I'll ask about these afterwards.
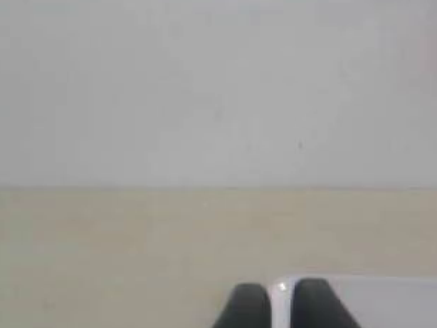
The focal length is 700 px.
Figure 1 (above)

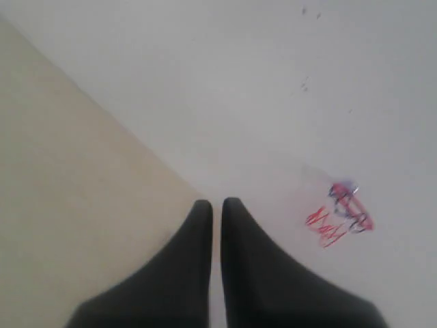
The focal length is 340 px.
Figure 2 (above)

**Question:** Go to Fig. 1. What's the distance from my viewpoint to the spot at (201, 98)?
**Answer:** 666 millimetres.

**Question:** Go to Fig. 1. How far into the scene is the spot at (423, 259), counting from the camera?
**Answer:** 587 millimetres.

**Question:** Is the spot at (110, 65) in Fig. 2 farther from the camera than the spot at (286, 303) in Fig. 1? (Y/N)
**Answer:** Y.

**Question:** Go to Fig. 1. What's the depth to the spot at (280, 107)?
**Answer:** 673 millimetres.

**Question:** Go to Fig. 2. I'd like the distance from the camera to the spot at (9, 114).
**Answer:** 470 millimetres.

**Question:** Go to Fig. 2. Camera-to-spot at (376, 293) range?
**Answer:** 727 millimetres.

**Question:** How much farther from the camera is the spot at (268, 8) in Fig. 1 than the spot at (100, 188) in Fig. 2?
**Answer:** 131 millimetres.

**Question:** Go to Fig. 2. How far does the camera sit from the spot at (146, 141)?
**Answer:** 694 millimetres.

